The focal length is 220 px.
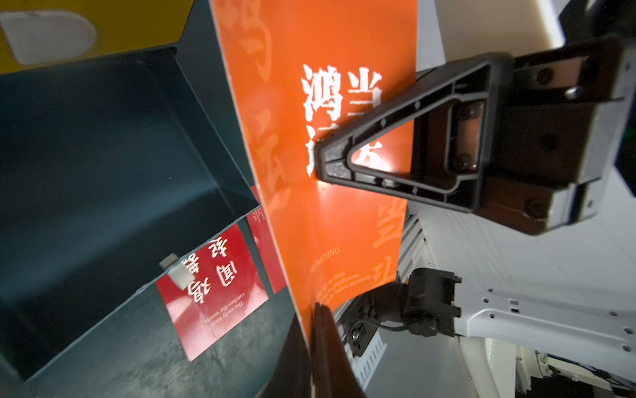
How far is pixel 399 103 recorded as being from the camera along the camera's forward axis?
87 mm

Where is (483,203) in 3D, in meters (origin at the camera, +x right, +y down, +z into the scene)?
(0.077, 0.005, 0.101)

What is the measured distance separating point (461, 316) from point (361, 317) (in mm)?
150

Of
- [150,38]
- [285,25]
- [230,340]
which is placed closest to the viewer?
[285,25]

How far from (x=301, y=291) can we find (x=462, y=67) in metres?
0.10

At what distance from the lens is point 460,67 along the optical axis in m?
0.09

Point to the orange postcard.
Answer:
[292, 214]

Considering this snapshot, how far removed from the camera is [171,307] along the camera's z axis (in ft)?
0.72

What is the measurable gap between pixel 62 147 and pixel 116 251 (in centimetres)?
9.3

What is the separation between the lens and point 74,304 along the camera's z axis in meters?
0.18

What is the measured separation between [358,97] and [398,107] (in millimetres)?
16

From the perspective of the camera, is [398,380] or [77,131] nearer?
[77,131]

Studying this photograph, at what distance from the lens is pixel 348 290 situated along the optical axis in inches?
4.72

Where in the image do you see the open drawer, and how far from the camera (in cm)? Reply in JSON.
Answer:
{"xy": [103, 171], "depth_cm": 20.4}

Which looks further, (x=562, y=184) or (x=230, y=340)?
(x=230, y=340)

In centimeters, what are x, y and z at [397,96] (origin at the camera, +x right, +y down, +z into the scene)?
(3.5, -3.8, 9.3)

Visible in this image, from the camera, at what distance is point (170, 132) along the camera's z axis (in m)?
0.25

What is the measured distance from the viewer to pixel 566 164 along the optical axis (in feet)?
0.26

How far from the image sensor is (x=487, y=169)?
9.8cm
